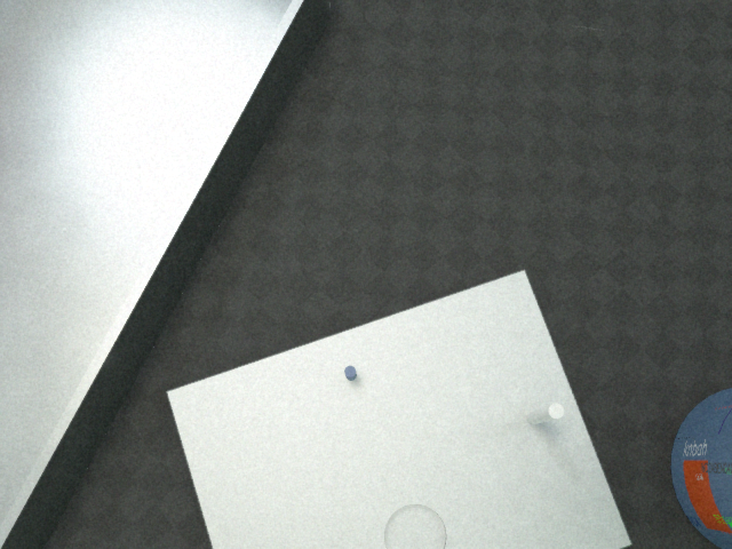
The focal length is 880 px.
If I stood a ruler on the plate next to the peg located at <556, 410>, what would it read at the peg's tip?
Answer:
0.04 m
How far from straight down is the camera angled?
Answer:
12°
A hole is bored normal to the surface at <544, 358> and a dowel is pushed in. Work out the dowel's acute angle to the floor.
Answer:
90°
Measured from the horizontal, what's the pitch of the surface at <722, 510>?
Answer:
90°
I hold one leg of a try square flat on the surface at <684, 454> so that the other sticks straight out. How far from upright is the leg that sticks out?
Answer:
90°
